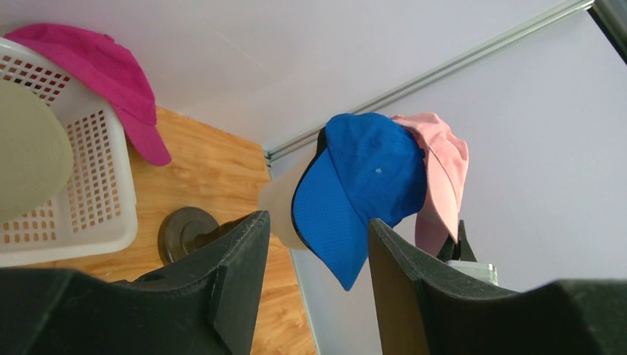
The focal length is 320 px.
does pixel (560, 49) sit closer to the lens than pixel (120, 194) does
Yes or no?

no

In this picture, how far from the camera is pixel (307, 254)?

approximately 976 mm

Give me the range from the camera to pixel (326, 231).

approximately 373 mm

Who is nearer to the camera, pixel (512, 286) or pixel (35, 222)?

pixel (35, 222)

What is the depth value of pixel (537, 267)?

approximately 734 mm

